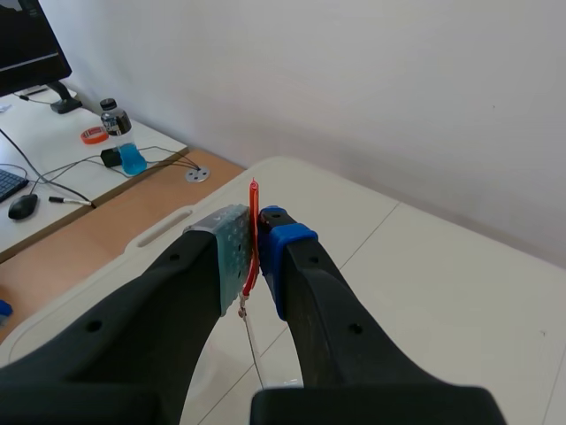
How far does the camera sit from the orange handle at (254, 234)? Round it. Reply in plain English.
From the lens, the orange handle at (254, 234) is about 13cm away.

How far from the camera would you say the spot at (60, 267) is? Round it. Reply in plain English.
Looking through the camera, the spot at (60, 267) is about 80cm away.

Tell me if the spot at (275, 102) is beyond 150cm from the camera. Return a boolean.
false

